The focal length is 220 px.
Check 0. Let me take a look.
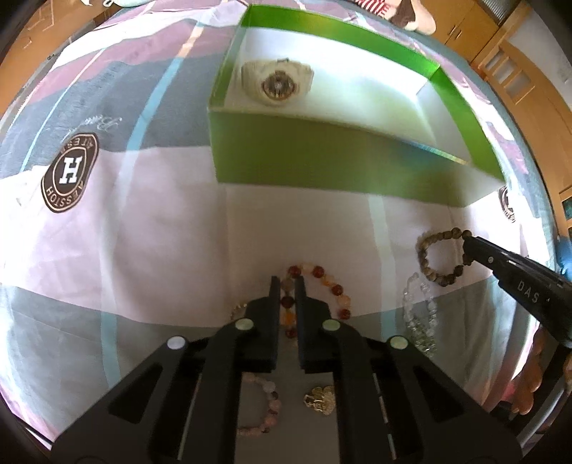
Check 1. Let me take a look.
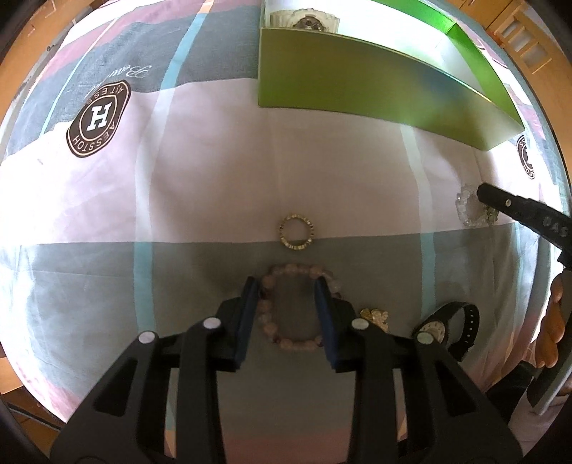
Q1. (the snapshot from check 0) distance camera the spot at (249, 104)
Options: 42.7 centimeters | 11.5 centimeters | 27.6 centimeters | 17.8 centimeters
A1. 17.8 centimeters

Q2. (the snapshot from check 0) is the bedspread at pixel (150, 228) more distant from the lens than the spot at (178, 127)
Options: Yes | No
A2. No

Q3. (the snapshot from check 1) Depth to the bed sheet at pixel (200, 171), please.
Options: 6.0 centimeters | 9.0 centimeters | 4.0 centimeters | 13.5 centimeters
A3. 13.5 centimeters

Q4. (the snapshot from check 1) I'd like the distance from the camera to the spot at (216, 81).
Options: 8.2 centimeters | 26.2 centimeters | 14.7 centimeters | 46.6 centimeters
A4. 14.7 centimeters

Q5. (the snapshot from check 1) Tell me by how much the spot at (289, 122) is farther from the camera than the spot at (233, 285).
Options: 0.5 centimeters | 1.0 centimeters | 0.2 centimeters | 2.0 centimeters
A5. 2.0 centimeters

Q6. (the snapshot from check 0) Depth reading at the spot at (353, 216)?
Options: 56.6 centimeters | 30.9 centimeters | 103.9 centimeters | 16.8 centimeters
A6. 16.8 centimeters

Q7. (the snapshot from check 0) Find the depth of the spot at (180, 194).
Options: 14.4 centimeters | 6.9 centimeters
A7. 14.4 centimeters

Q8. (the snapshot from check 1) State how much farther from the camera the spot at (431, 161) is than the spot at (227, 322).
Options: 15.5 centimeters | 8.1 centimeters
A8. 8.1 centimeters

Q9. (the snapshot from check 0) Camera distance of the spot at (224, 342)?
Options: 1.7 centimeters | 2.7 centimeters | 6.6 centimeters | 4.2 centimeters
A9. 6.6 centimeters

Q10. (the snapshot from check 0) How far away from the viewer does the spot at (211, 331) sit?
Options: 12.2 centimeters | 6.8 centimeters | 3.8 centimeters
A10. 12.2 centimeters

